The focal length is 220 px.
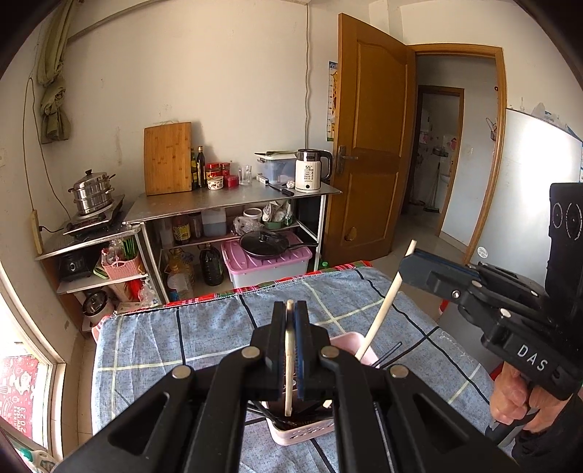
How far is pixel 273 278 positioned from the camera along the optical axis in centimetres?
137.0

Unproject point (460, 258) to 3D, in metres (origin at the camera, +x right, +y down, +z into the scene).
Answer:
(2.018, 0.099, 2.069)

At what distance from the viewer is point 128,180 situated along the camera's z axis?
1119mm

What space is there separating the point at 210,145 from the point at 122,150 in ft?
1.939

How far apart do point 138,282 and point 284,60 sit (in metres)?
1.774

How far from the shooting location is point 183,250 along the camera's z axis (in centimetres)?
142.6

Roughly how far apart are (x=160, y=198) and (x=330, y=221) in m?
1.117

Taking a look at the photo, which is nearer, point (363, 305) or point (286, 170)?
point (363, 305)

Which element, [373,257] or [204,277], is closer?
[204,277]

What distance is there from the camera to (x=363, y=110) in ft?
3.887

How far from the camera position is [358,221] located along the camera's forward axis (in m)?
1.646

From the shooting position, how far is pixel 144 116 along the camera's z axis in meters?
0.979

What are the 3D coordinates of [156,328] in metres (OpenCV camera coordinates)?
(-0.291, 0.172, 0.410)

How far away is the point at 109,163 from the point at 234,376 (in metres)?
1.577

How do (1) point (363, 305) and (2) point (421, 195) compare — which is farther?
(2) point (421, 195)

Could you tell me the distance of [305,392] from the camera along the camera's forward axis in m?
0.067

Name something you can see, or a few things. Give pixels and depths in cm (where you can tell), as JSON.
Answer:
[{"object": "cutting board", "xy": [168, 164], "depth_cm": 115.2}, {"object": "steel rack", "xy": [233, 204], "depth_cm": 106.6}, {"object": "wooden door", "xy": [372, 146], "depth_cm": 135.2}, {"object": "blue checked tablecloth", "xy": [146, 346], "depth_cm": 36.9}, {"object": "kettle", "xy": [310, 171], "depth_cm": 116.0}, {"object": "steamer pot", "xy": [91, 193]}]

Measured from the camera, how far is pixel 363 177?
4.770 ft
